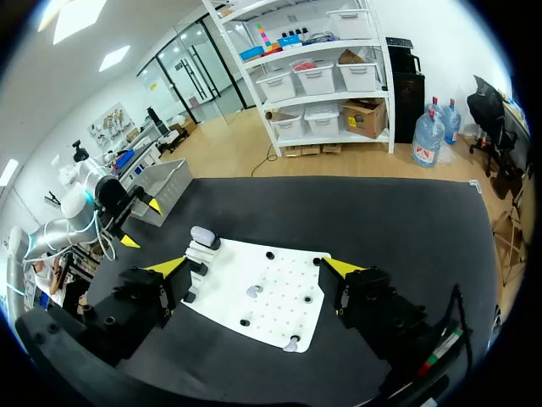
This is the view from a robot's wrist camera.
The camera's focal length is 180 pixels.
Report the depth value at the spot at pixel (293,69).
1.060 m
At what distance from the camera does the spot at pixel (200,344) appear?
0.217 m
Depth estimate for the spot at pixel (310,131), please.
1.605 m
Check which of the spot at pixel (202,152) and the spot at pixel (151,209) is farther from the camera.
the spot at pixel (202,152)
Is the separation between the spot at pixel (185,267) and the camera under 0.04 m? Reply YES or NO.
NO
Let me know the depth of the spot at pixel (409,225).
0.224 m
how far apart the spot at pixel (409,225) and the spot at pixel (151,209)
0.612 m
